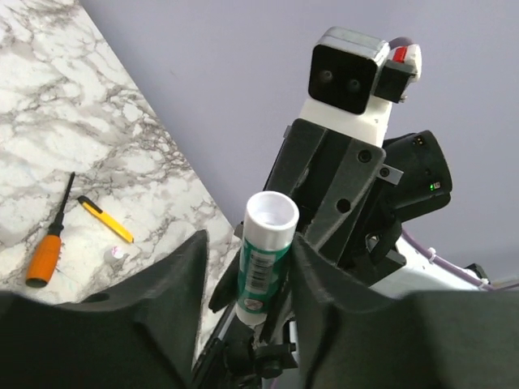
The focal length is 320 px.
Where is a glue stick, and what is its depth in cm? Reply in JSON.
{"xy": [271, 219], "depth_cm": 11.7}
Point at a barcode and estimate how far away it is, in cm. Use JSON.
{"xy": [260, 265], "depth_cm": 12.6}
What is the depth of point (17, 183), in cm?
41.3
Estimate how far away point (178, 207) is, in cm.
65.8
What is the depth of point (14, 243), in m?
0.380
